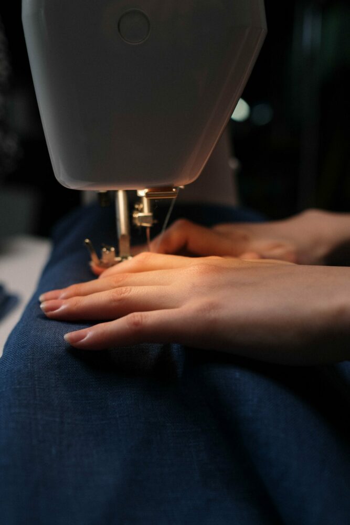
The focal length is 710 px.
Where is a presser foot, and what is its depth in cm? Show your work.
Position in the image: (105, 256)
Endpoints: (88, 251), (131, 258)
Span in pixels = √((131 − 88)² + (258 − 251)²) = 44 px
Actual span ≈ 2.4 cm
Distance = focal length × actual span ÷ span in pixels = 710 × 2.4 ÷ 44 = 38.7 cm
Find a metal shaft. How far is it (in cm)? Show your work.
Position in the image: (123, 223)
Endpoints: (120, 189), (125, 258)
Span in pixels = √((125 − 120)² + (258 − 189)²) = 69 px
Actual span ≈ 3.7 cm
Distance = focal length × actual span ÷ span in pixels = 710 × 3.7 ÷ 69 = 38.1 cm
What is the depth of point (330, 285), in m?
0.317
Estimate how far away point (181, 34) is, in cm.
31.5
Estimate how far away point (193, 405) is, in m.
0.313
